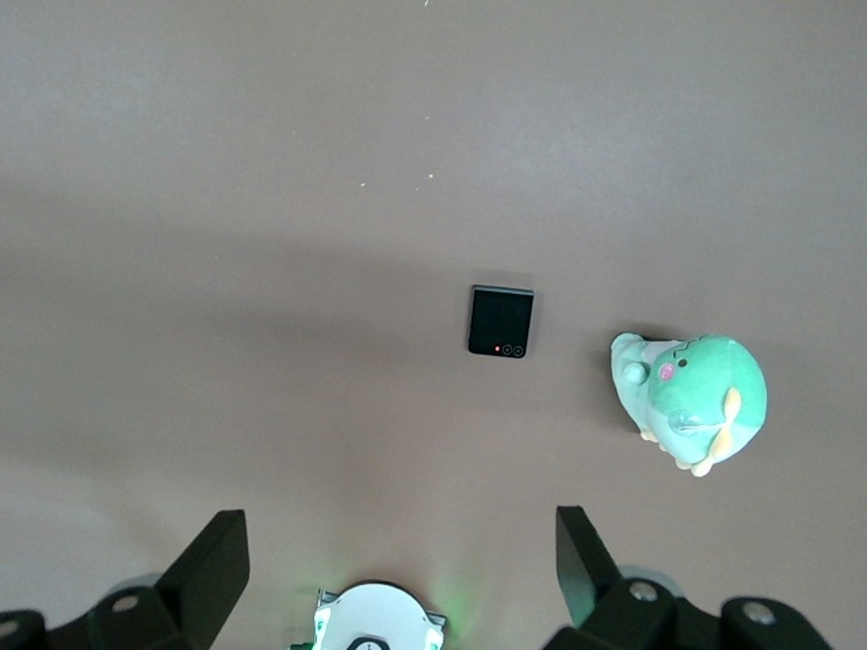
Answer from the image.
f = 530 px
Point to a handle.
No handle in view, so I can't say.

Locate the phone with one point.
500,321

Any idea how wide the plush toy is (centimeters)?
~15.2 centimetres

